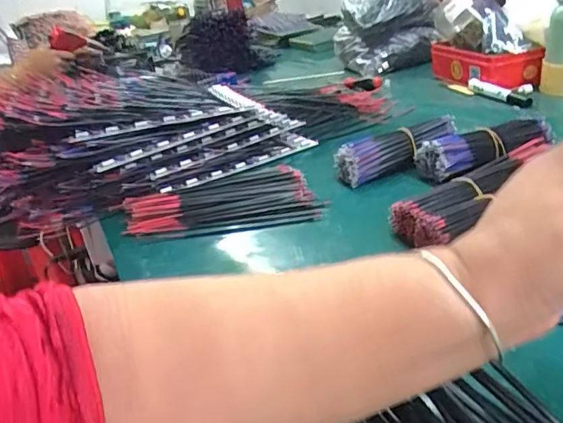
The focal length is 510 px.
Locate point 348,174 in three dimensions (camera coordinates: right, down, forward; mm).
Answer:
(79, -43, 605)

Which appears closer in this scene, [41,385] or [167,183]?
[41,385]

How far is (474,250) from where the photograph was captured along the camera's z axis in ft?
0.808

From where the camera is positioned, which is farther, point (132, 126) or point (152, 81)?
point (152, 81)

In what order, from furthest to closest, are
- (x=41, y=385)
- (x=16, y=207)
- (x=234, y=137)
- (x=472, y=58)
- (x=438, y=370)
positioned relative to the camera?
(x=472, y=58), (x=234, y=137), (x=16, y=207), (x=438, y=370), (x=41, y=385)

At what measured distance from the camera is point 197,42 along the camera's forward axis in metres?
1.395

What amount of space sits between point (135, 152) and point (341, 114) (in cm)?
32.3

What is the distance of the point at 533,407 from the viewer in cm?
28.1

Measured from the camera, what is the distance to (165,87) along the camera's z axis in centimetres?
74.0

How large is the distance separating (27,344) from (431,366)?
18.7cm

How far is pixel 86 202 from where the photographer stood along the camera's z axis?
2.043 feet

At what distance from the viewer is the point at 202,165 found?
676 millimetres

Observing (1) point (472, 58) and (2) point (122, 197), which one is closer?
(2) point (122, 197)

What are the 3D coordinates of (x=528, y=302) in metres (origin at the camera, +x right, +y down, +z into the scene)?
(0.116, 0.043, 0.241)

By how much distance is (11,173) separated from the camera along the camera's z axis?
60.7 centimetres

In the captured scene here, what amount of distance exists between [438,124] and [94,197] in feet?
1.408

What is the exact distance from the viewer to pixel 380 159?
60.9 centimetres

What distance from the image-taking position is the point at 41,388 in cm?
22.0

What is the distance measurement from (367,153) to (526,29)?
0.468m

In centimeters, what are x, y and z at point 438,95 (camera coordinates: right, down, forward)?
(26.9, -19.9, 88.1)

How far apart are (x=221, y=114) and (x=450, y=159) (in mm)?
294

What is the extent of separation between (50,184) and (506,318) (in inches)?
20.87

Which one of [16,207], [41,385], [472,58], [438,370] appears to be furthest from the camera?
[472,58]
